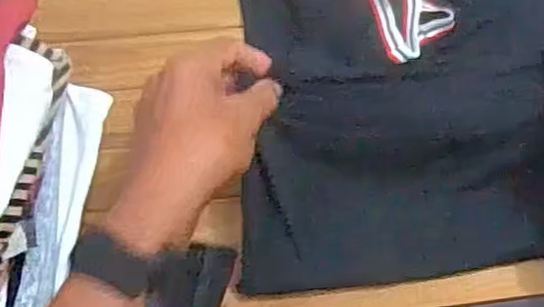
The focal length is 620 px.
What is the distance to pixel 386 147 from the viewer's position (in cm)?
46.9

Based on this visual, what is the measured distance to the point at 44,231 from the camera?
1.699ft

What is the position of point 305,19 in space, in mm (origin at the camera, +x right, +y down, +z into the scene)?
(30, -115, 535)

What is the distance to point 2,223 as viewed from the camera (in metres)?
0.45

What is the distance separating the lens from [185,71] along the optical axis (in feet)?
1.30

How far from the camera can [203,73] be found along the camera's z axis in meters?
0.40

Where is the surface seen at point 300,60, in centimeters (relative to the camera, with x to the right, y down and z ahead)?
(2.5, -7.6, 51.0)

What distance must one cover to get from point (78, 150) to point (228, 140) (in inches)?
7.73

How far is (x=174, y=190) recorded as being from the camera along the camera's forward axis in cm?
35.4

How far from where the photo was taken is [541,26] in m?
0.46

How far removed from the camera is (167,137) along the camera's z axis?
1.222ft

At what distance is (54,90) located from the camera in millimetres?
485

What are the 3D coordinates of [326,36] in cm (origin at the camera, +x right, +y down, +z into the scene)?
(4.8, -9.9, 52.5)
